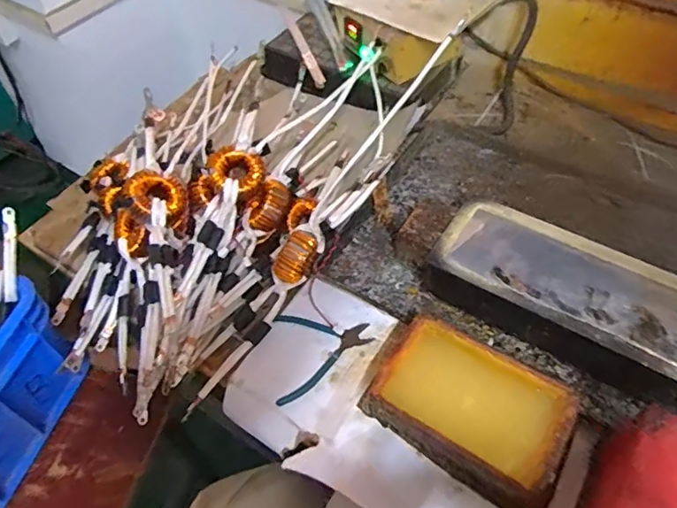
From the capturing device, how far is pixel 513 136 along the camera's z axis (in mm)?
958

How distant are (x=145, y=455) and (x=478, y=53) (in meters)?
0.980

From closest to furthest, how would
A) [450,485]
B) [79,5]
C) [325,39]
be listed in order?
[450,485] < [325,39] < [79,5]

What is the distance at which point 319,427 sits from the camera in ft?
2.084

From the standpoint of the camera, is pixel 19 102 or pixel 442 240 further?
pixel 19 102

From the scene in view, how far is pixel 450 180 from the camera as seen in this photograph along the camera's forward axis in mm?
889

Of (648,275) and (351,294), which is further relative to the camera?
(351,294)

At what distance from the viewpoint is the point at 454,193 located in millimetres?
868

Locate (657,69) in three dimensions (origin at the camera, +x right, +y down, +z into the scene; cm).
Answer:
(56.5, -32.7, 93.0)

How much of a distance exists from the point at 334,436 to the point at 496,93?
739mm

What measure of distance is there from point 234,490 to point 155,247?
0.361 meters

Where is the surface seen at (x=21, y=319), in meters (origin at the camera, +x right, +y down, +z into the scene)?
(-0.409, 0.084, 0.678)

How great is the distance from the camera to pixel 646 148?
92.2 centimetres

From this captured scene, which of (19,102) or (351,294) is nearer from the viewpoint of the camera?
(351,294)

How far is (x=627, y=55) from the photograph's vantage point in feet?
3.095

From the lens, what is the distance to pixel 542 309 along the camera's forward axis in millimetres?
629

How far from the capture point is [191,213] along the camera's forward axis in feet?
2.484

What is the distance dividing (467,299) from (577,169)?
0.390 metres

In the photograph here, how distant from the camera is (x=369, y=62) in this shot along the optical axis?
0.866m

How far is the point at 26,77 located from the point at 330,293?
1.301 meters

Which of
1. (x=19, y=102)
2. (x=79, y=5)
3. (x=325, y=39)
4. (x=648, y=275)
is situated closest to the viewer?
(x=648, y=275)

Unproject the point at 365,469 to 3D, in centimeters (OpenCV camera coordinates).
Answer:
(3.0, 24.6, 60.0)

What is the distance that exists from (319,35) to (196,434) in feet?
2.807
